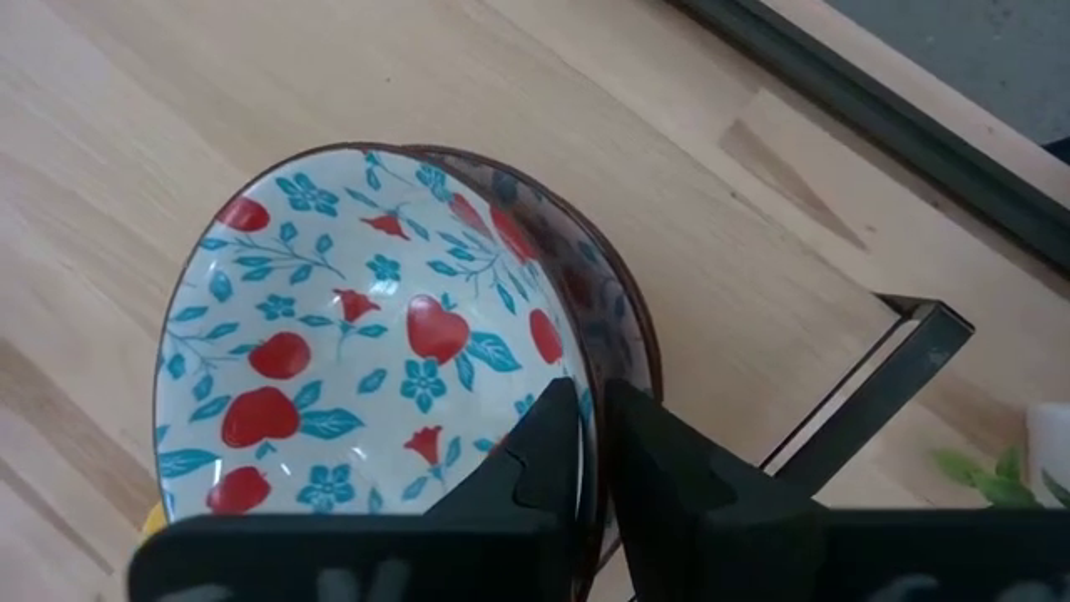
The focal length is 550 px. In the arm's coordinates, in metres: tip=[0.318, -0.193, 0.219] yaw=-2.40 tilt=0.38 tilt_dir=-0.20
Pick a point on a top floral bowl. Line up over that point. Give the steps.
Top floral bowl: pixel (539, 343)
Spot straight below the gripper: (622, 346)
Gap right in the image ≈ -0.016 m
Gap up in the image ≈ 0.008 m
Image right, in the arm's axes = (cos(yaw), sin(yaw)) = (cos(-2.40), sin(-2.40)) = (-0.737, -0.675)
Image up, in the arm's axes = (-sin(yaw), cos(yaw)) = (0.675, -0.737)
Move = gap right · image right + gap up · image up = -0.016 · (-0.737, -0.675) + 0.008 · (0.675, -0.737) = (0.017, 0.005) m
New position = tip + move = (0.318, -0.193) + (0.017, 0.005) = (0.335, -0.188) m
Length of the move = √(0.017² + 0.005²) = 0.018 m
Lined up already (within 0.02 m)? 0.018 < 0.02, so yes
